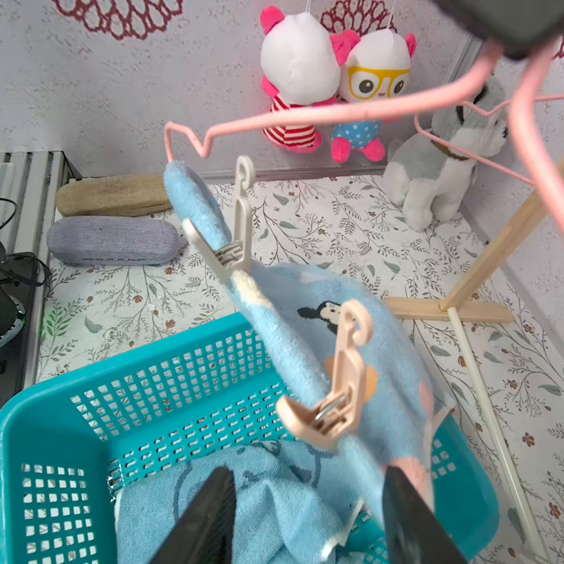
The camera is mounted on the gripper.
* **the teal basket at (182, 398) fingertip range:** 12.1 inches.
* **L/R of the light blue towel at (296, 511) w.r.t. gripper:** Left.
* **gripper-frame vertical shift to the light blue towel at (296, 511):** 7.1 inches down.
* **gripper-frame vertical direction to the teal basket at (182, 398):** Down.
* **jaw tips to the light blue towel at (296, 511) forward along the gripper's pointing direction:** 4.3 inches.
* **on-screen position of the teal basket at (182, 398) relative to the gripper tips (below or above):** Above.
